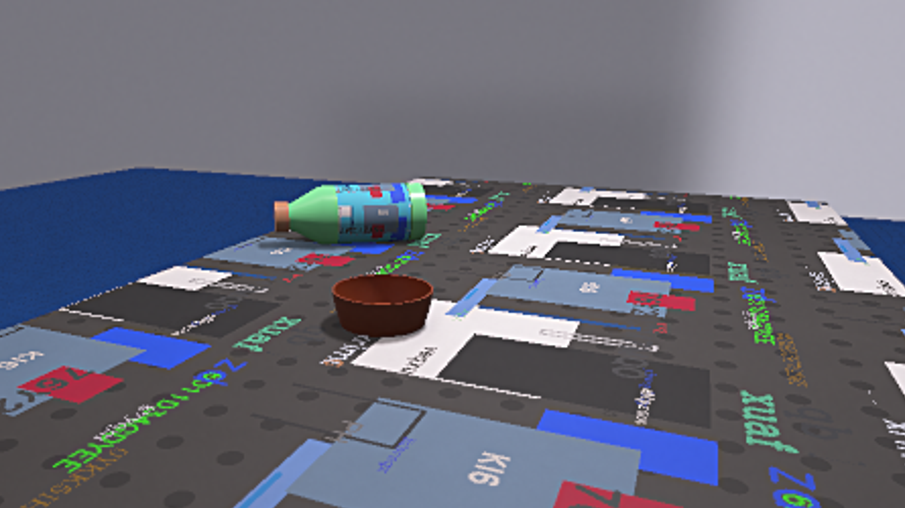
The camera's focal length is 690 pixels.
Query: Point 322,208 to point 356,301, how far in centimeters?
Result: 23
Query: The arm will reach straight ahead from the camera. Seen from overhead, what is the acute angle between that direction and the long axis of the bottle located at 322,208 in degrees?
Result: 72
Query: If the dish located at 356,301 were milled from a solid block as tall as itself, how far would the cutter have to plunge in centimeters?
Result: 2
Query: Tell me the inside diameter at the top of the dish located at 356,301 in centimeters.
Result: 7
